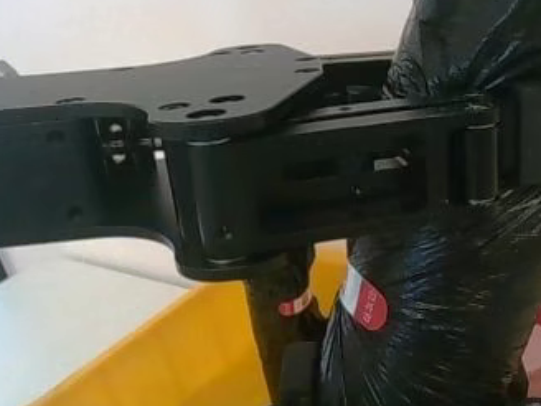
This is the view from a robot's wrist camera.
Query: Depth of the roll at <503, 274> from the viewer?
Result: 0.131 m
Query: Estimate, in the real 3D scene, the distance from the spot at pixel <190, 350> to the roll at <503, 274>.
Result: 0.376 m
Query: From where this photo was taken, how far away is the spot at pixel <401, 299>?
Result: 0.138 m
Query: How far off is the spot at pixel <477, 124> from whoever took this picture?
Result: 0.112 m
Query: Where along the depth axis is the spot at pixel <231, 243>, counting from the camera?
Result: 0.101 m
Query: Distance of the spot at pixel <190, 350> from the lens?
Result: 0.481 m
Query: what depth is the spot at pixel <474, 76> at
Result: 0.116 m
